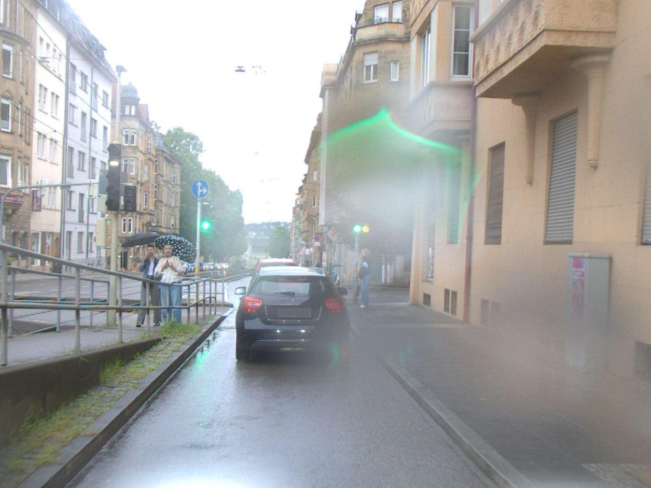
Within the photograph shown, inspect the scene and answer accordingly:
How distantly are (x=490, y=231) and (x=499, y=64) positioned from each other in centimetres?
494

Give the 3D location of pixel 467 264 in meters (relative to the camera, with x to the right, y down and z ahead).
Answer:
(3.36, 0.47, 20.01)

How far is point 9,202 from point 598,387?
165 feet

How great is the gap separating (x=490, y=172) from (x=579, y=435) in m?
11.7

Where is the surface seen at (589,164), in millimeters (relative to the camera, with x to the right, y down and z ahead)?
(3838, -1105, 12335)

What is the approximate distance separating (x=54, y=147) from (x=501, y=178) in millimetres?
56378

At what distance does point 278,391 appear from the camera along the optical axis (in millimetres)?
9916

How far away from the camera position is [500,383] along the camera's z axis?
1029 centimetres

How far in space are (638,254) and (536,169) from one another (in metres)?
4.62

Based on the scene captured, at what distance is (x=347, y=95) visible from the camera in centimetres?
6229

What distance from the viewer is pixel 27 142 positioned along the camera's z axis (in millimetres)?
60208

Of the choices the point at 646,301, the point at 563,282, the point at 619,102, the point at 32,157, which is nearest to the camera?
the point at 646,301

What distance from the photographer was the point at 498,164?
18.0 meters

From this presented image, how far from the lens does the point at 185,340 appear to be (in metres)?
14.1

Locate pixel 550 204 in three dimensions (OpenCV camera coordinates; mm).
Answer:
(3768, -637, 14171)

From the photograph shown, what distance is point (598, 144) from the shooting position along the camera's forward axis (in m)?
11.8

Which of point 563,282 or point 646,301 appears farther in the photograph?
point 563,282

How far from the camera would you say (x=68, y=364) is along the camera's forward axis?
25.1ft

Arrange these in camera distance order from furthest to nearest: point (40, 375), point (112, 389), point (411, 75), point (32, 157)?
point (32, 157)
point (411, 75)
point (112, 389)
point (40, 375)

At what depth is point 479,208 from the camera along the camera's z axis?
19.1 m

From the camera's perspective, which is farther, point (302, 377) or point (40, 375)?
point (302, 377)

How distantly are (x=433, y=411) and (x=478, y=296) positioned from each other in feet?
34.3

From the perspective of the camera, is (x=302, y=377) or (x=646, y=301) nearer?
(x=646, y=301)
